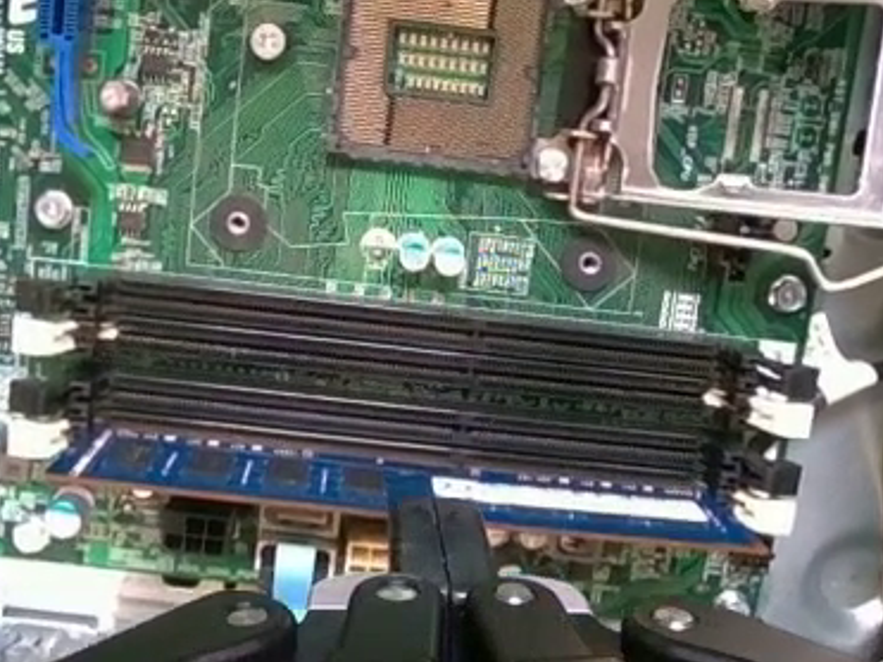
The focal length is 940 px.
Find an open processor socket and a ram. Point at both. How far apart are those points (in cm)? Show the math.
Open processor socket: at (436, 53), depth: about 19.4 cm
Ram: at (222, 470), depth: about 18.7 cm
Offset in the image plane: about 9.5 cm
Depth offset = 19.4 - 18.7 = 0.7 cm
Straight-line distance = sqrt(offset in the image plane^2 + depth offset^2) = sqrt(9.5^2 + 0.7^2) = 9.5 cm
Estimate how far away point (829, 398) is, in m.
0.203
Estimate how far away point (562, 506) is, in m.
0.182
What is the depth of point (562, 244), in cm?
20.0
